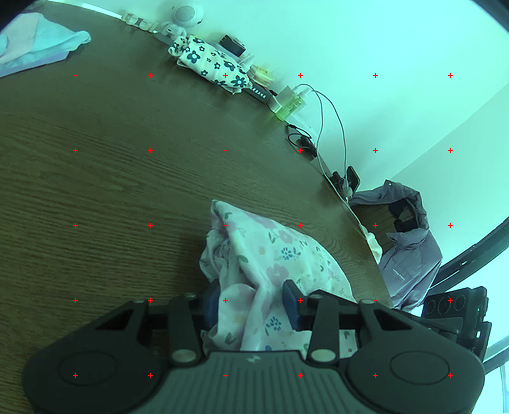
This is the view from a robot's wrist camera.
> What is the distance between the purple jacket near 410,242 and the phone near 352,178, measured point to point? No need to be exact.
About 413 millimetres.
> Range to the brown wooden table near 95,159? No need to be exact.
About 148 millimetres.
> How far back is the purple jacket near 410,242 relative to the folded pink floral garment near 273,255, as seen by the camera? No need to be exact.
About 614 millimetres.
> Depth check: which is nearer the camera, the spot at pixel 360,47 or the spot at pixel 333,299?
The spot at pixel 333,299.
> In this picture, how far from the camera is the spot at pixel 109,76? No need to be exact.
About 207 millimetres.
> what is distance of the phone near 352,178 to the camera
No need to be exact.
About 610 millimetres.
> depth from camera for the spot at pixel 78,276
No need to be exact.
About 103 millimetres.
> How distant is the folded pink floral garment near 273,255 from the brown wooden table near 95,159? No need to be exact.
About 154 millimetres.
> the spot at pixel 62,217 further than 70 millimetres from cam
Yes.
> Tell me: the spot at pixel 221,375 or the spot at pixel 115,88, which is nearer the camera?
The spot at pixel 221,375.
